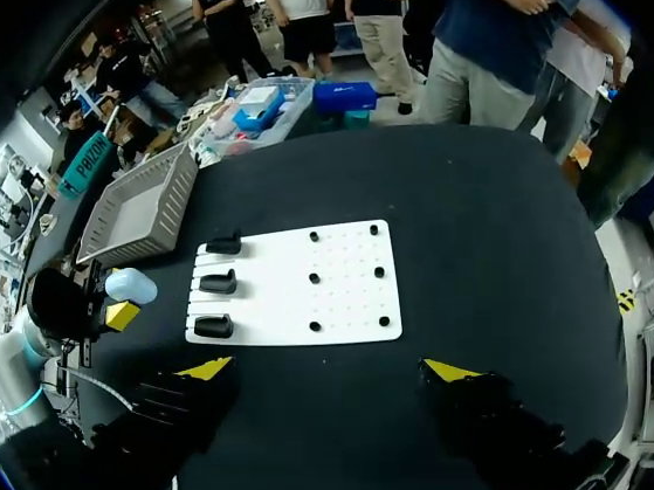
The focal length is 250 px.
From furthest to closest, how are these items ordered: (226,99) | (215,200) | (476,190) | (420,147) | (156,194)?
(226,99) → (156,194) → (215,200) → (420,147) → (476,190)

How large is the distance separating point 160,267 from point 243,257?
0.195 metres

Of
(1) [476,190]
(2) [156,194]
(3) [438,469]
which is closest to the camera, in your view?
(3) [438,469]

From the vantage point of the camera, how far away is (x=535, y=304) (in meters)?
0.243

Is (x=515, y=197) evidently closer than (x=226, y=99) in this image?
Yes

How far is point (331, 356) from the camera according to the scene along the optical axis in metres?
0.268

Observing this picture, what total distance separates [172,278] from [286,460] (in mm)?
337

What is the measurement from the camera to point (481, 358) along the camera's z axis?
0.758 feet

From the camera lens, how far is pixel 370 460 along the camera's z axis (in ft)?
0.652

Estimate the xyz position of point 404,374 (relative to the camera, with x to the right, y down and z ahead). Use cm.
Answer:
(8.9, 14.6, 24.3)

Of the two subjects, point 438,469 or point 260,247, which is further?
point 260,247

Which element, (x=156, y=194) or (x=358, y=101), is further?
(x=358, y=101)

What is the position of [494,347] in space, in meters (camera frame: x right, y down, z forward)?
(0.207, 0.120, 0.233)

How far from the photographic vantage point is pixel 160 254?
0.401 m

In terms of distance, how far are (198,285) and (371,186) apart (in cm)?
31.0

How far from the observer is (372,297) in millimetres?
286

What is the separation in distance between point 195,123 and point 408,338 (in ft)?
4.079

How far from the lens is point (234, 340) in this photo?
291 millimetres

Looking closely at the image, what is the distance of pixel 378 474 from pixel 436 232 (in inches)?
12.81

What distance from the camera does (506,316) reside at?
0.247 meters

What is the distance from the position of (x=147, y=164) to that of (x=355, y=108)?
109.4cm

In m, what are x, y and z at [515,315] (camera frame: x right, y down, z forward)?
(0.247, 0.084, 0.244)

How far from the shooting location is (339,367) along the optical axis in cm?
26.0
